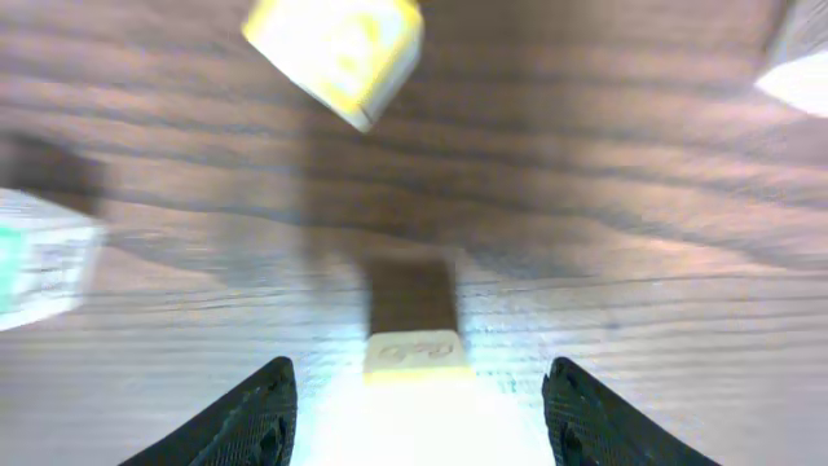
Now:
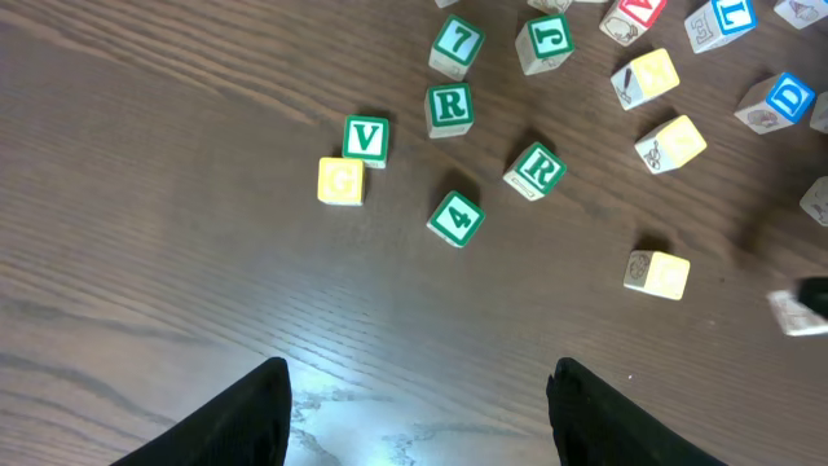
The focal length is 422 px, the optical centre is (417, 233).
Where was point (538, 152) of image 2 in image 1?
out of view
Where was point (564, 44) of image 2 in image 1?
out of view
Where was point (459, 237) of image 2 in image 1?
out of view
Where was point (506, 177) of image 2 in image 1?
out of view
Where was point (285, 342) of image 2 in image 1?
out of view
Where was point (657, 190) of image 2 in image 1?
[387, 168]
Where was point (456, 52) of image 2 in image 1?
out of view
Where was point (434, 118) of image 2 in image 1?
out of view
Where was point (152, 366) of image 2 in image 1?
out of view
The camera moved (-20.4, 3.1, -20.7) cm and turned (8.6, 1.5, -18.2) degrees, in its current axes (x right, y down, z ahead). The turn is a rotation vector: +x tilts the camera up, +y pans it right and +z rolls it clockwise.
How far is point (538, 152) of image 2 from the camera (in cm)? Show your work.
Same point in image 1: out of view, so can't triangulate
Estimated depth ≈ 30.2 cm
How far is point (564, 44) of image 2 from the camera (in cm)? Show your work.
Same point in image 1: out of view, so can't triangulate
Estimated depth ≈ 30.5 cm
